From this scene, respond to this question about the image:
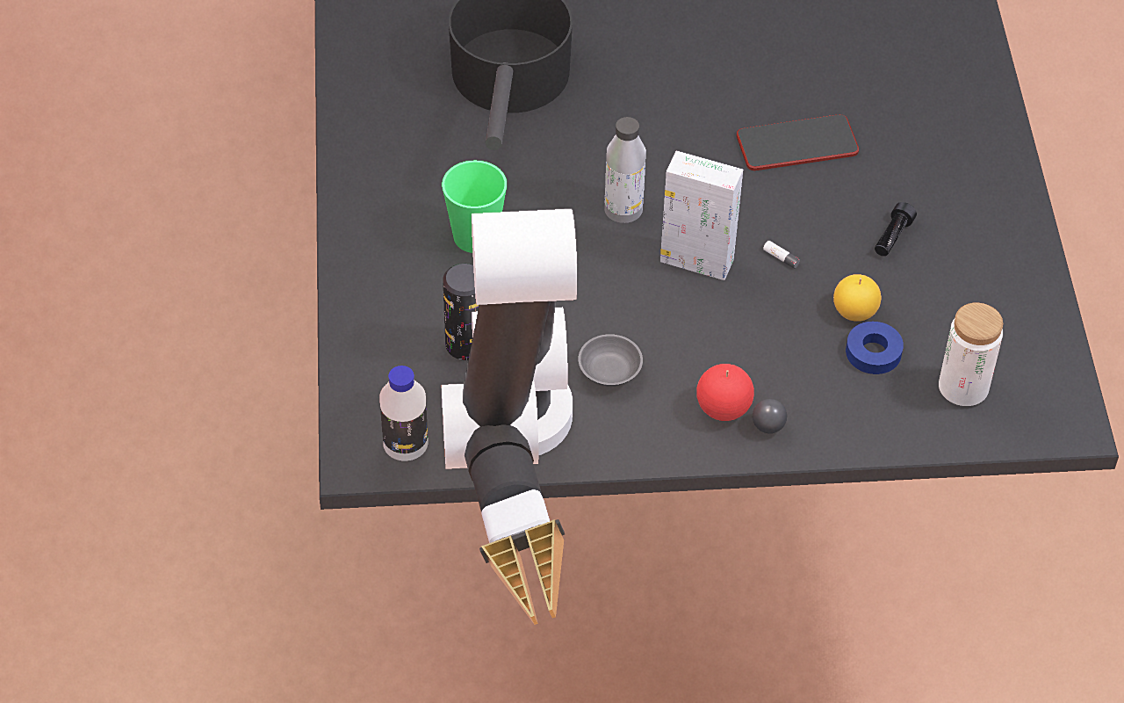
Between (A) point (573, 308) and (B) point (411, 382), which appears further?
(A) point (573, 308)

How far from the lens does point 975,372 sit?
2923 millimetres

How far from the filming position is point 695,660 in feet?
12.156

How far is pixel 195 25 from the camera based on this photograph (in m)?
4.571

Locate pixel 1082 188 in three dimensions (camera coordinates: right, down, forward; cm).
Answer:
(94.6, -29.6, 433.6)

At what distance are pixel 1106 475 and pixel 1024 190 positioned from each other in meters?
0.880

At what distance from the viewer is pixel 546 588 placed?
8.600 feet

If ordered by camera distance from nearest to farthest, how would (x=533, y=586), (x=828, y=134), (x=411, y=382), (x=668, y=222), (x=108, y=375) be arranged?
(x=411, y=382) → (x=668, y=222) → (x=828, y=134) → (x=533, y=586) → (x=108, y=375)

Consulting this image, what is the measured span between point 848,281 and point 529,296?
1.997 feet

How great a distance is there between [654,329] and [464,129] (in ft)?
1.418

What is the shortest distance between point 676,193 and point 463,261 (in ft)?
1.003

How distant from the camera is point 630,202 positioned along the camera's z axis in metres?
3.138

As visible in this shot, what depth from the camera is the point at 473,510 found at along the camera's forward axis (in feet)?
12.714

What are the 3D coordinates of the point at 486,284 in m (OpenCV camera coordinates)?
(-0.081, -0.072, 2.562)

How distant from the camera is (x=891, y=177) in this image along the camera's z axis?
10.580ft

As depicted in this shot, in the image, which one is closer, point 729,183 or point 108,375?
point 729,183

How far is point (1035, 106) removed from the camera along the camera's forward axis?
4.464 m

